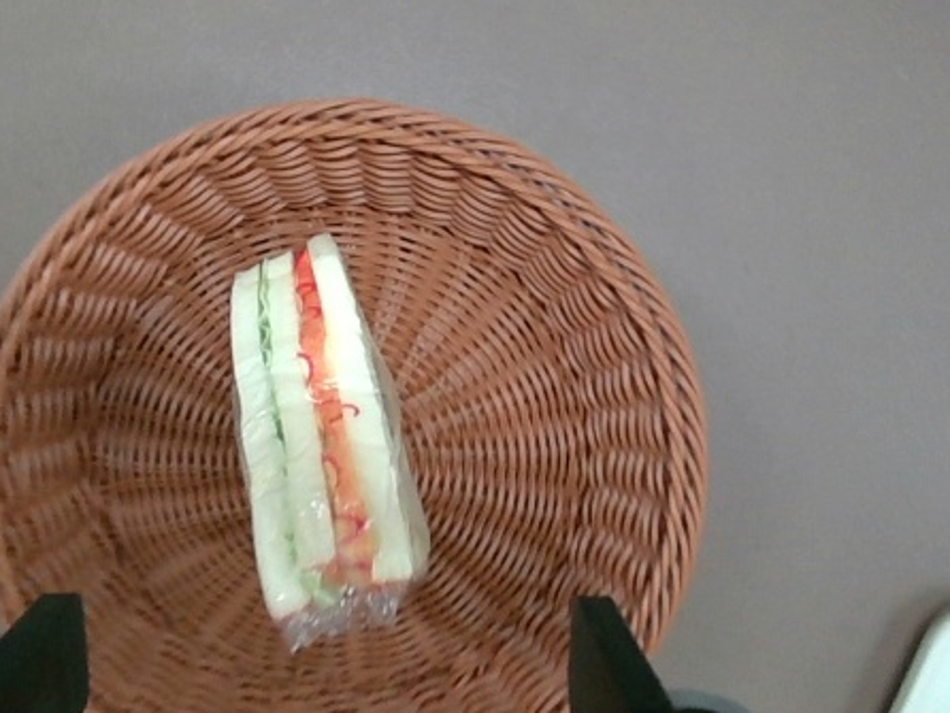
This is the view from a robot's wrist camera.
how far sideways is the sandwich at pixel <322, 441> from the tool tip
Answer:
left: 0.011 meters
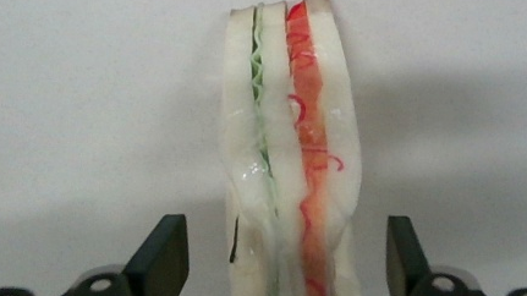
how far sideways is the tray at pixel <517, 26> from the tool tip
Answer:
right: 0.107 meters
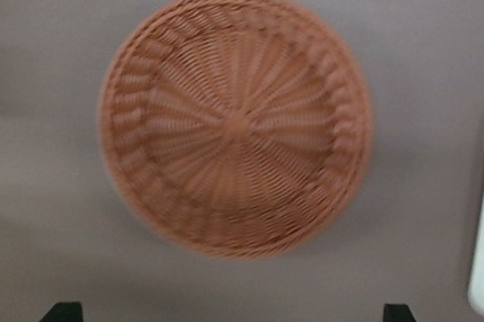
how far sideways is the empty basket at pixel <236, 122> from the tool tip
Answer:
left: 0.029 meters
